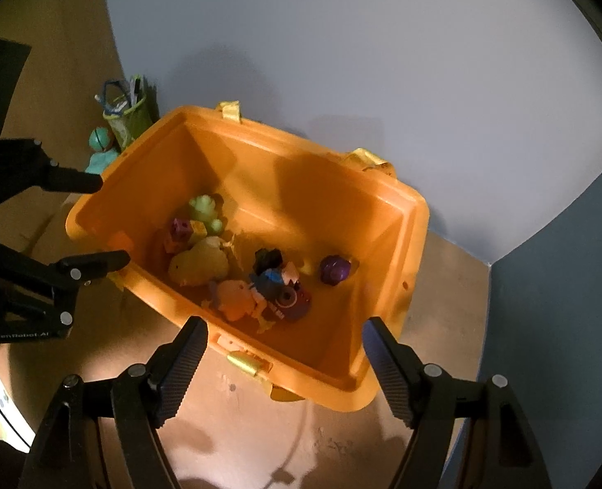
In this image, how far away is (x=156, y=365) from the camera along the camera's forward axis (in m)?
0.069

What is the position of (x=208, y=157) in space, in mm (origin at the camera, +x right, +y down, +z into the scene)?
(-109, -105, 273)

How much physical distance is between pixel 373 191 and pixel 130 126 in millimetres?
403

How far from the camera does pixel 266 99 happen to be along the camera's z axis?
298 millimetres

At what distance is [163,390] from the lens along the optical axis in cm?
6.1

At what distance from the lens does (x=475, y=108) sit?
194 millimetres

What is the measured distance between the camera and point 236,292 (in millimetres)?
241

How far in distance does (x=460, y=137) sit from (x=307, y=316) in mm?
281

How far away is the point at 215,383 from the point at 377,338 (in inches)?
8.92

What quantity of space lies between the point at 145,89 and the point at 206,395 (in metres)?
0.500

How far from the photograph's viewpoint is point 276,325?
27.0 centimetres

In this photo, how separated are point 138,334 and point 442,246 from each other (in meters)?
0.454

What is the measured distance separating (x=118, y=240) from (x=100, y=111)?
1.010 ft

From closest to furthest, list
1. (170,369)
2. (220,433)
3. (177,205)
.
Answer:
(170,369)
(220,433)
(177,205)

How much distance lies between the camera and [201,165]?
0.287 metres

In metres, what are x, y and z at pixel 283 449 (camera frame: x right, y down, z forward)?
(-0.017, 0.232, 0.213)

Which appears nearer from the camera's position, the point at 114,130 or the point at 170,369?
the point at 170,369

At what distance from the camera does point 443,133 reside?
239mm

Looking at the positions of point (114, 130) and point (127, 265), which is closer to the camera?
point (127, 265)

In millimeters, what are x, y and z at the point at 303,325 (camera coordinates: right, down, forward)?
(3, 92, 274)

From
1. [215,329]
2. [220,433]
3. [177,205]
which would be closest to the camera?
[215,329]

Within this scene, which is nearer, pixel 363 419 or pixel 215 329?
pixel 215 329

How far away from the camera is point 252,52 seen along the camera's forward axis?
241 millimetres
